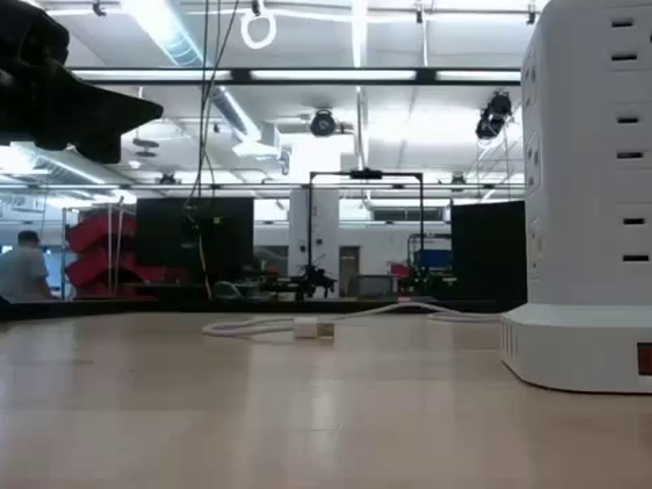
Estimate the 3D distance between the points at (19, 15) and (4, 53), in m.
0.033
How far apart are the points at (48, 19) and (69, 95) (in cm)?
7.2
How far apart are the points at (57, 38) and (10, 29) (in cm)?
4.1
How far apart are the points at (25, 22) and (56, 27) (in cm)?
3.4
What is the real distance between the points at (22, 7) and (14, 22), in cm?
1.4
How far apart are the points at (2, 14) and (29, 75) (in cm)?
6.0
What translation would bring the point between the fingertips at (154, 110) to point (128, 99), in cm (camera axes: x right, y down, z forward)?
-1.7, -0.6, -1.0
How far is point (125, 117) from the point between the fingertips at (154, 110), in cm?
2.3
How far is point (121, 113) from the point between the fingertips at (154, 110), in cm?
2.5
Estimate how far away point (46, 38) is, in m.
0.378
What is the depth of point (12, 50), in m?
0.351
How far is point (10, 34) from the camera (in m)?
0.350
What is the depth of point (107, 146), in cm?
46.3
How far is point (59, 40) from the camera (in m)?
0.391
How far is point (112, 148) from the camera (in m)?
0.463
